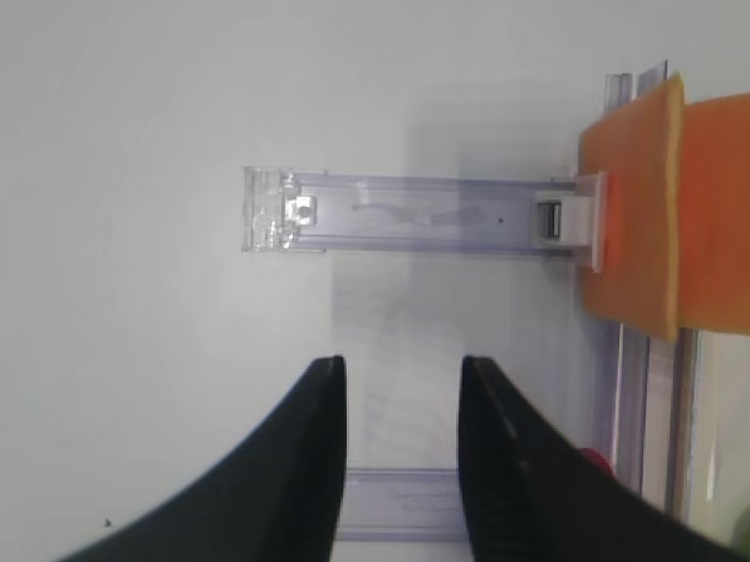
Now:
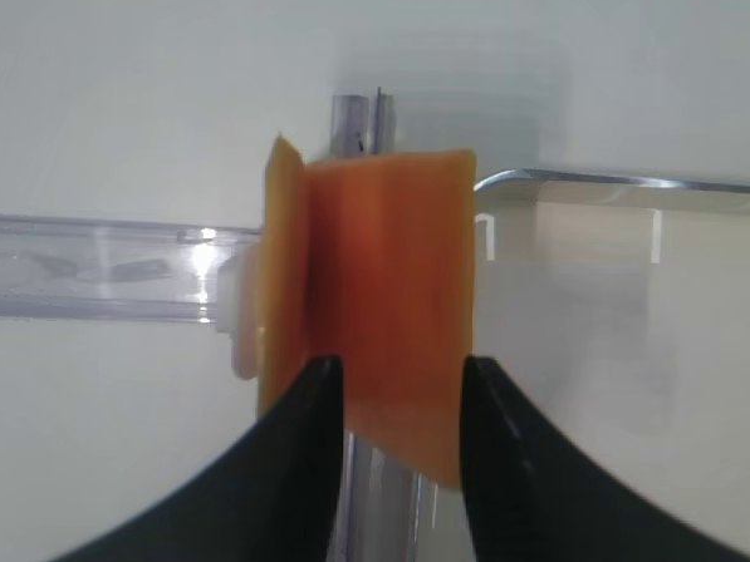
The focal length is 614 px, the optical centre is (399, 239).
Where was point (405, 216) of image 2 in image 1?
[732, 139]
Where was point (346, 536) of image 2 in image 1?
[623, 431]
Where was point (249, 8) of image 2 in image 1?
[542, 12]
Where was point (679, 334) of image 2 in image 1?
out of view
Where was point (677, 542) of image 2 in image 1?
on the gripper
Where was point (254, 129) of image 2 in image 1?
[545, 104]
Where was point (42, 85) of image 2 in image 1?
[392, 79]
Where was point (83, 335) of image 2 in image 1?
[419, 267]
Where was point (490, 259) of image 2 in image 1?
hidden
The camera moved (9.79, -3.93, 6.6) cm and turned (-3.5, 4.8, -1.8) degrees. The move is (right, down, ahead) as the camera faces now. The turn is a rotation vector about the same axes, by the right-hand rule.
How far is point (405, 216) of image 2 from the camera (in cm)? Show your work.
Same point in image 1: (732, 139)
Lens distortion: small
Without the rotation = (732, 139) rotated by (3.5, -4.8, 1.8) degrees = (675, 114)
Parallax in x = 675 − 405 = 270 px
Pixels from centre = 675 − 399 = 276 px
Depth = (focal length × move right − pixels from centre × move ahead) ÷ parallax = (614 × 9.79 − 276 × 6.6) ÷ 270 = (6011.06 − 1821.6) ÷ 270 = 4189.46 ÷ 270 = 15.5 cm
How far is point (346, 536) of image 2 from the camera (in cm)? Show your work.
Same point in image 1: (623, 431)
Lens distortion: small
Without the rotation = (623, 431) rotated by (3.5, -4.8, 1.8) degrees = (558, 392)
Parallax in x = 558 − 346 = 212 px
Pixels from centre = 558 − 399 = 159 px
Depth = (focal length × move right − pixels from centre × move ahead) ÷ parallax = (614 × 9.79 − 159 × 6.6) ÷ 212 = (6011.06 − 1049.4) ÷ 212 = 4961.66 ÷ 212 = 23.4 cm
